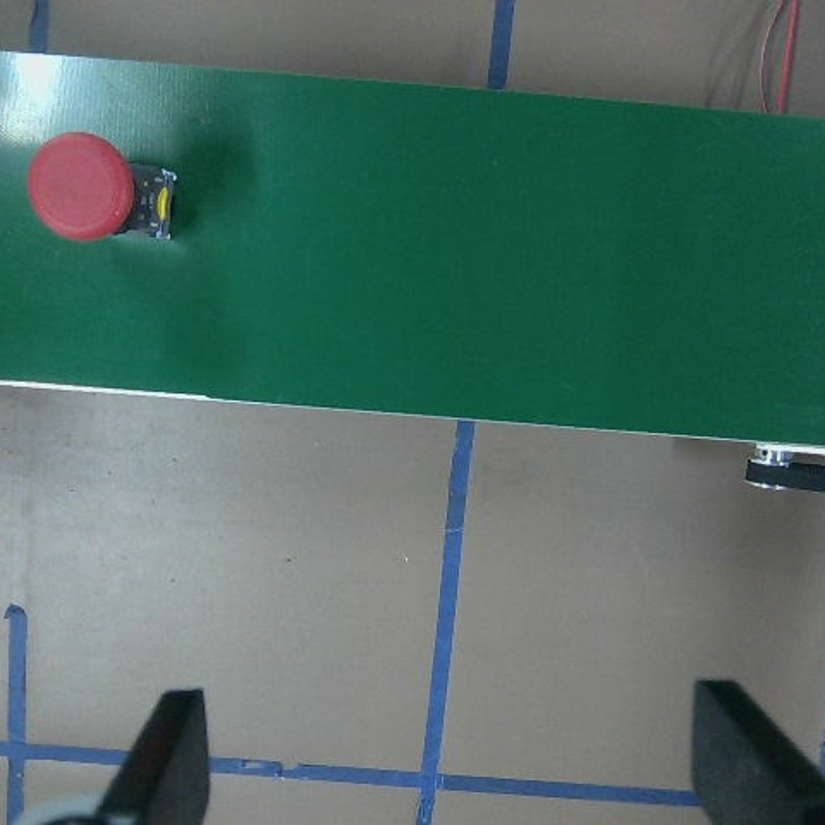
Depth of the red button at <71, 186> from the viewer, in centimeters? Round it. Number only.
30
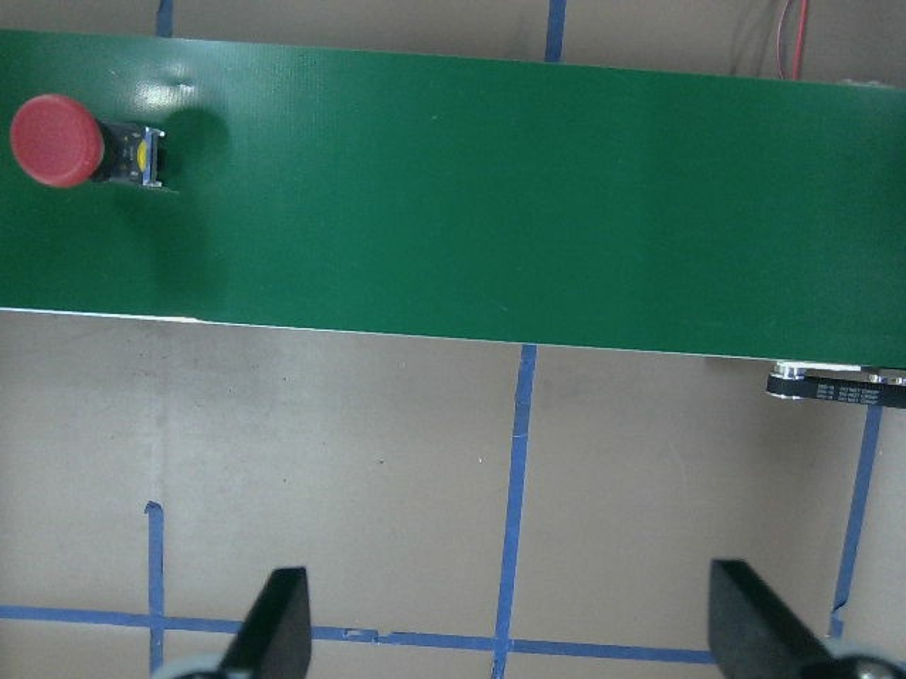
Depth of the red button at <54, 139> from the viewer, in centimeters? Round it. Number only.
28
